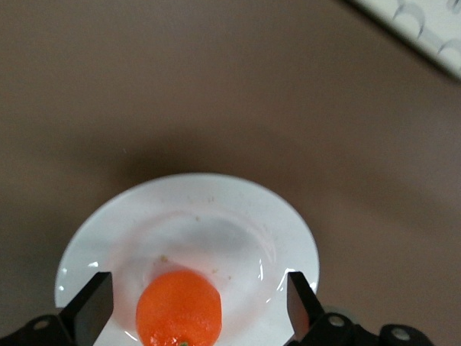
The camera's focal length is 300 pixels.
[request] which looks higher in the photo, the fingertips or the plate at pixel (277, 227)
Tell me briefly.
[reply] The plate at pixel (277, 227) is higher in the photo.
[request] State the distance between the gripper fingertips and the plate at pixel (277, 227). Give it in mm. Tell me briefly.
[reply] Around 109 millimetres to the plate.
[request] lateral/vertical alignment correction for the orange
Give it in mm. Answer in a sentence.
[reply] I'd say 22 millimetres left and 56 millimetres down.
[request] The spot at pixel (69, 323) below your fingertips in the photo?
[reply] Yes.
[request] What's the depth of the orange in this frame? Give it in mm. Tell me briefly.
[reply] 233 millimetres from the camera.
